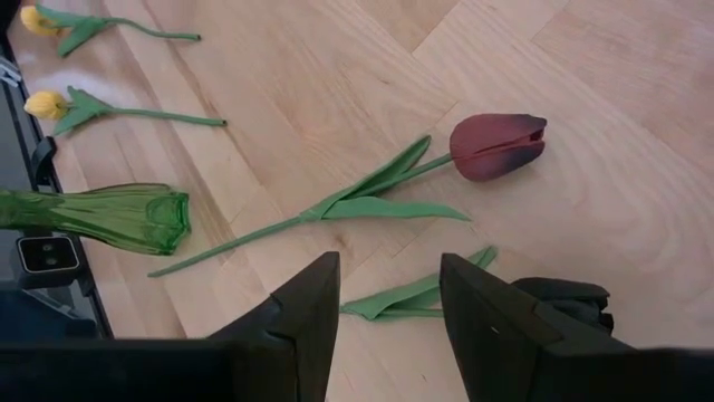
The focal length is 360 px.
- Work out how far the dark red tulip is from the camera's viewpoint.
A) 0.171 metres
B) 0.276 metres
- A) 0.171 metres
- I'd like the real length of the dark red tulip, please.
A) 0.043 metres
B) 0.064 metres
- A) 0.043 metres
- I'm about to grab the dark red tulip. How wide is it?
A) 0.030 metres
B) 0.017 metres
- A) 0.030 metres
